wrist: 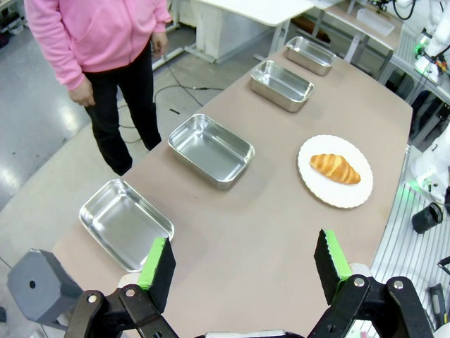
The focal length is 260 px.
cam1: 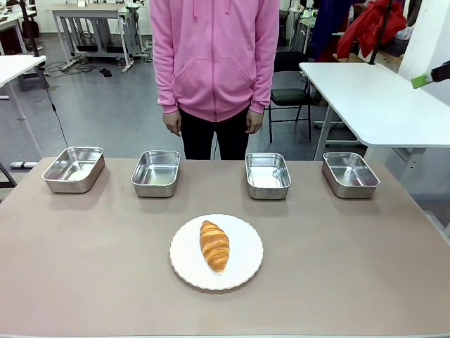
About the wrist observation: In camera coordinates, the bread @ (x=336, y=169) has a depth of 60.3 centimetres.
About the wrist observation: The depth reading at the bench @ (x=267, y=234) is 54.0 centimetres.
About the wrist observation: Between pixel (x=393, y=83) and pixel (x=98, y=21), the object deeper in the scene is pixel (x=393, y=83).
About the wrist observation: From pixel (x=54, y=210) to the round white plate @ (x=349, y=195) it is 168.0 centimetres.
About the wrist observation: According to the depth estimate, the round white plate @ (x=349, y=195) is 59.7 centimetres from the camera.
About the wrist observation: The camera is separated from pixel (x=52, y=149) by 163.5 centimetres.
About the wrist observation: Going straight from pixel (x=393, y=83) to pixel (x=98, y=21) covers 282.3 centimetres.
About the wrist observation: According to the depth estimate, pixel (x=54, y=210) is 141.8 centimetres from the camera.
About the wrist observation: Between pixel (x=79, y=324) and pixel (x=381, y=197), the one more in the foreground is pixel (x=79, y=324).
